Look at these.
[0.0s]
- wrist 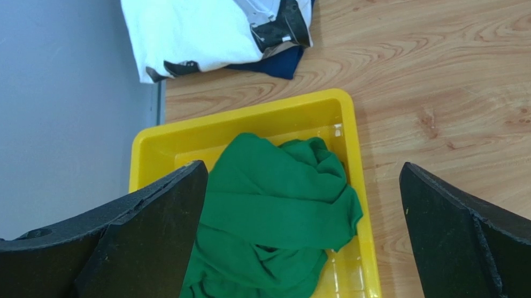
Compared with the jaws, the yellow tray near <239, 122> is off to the left.
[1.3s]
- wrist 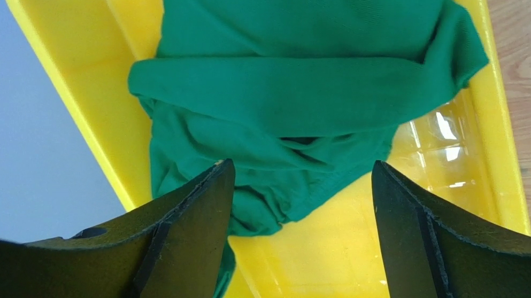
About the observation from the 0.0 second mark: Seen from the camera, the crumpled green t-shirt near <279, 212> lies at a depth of 30.6 centimetres.
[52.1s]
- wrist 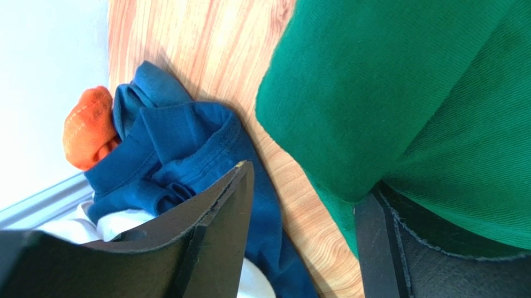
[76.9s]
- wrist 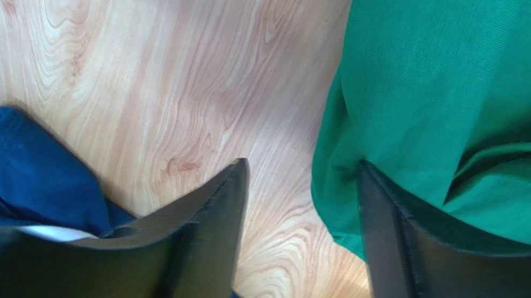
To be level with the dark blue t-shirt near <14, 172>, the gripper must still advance 2.3 centimetres.
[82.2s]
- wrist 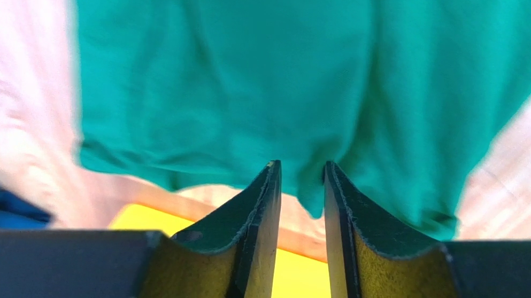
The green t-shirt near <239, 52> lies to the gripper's left.
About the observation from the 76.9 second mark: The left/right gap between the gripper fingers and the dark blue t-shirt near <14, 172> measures 16.5 centimetres to the left.
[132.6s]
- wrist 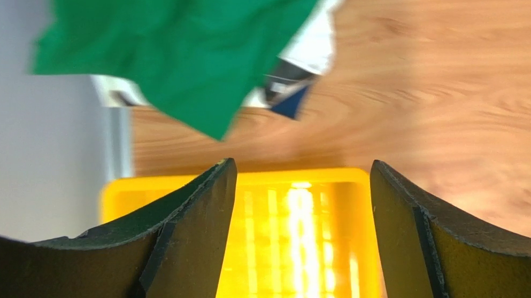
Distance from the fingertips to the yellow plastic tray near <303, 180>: 16.1 centimetres.
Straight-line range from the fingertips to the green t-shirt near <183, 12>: 17.2 centimetres.
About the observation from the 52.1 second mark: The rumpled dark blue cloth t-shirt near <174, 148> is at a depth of 19.6 centimetres.
